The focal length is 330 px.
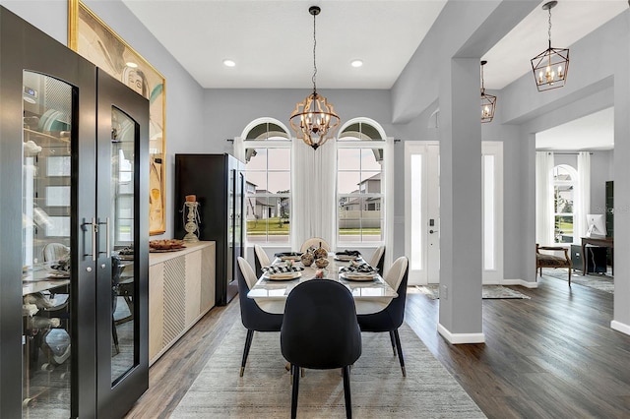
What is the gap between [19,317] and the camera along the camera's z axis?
1.23m

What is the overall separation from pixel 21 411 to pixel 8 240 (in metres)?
0.66

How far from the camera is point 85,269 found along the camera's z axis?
159cm

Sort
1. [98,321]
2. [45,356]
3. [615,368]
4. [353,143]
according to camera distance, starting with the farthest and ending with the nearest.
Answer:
1. [353,143]
2. [615,368]
3. [98,321]
4. [45,356]

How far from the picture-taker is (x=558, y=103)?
4.29m

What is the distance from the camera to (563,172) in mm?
7828

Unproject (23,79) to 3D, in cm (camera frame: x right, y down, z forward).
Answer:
(-113, -50, 125)

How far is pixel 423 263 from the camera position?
5324 mm

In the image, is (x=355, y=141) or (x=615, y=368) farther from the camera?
(x=355, y=141)

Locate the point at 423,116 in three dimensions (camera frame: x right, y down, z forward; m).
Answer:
(1.78, -1.53, 5.34)

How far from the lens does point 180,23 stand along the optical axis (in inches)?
135

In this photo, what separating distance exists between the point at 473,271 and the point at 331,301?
6.01ft

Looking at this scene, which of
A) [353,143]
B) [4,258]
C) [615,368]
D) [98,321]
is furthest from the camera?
[353,143]

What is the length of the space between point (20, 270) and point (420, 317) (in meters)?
3.57

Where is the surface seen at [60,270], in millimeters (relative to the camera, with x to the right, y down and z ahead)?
(-1170, 283, 1496)

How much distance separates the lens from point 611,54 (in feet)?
11.0

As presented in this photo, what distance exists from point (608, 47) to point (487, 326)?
3176 mm

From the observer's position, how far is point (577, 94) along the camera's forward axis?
392 centimetres

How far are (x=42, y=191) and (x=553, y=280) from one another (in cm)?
694

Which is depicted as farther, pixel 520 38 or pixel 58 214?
pixel 520 38

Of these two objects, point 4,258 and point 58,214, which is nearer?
point 4,258

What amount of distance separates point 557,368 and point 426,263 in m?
2.82

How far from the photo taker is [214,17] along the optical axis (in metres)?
3.32
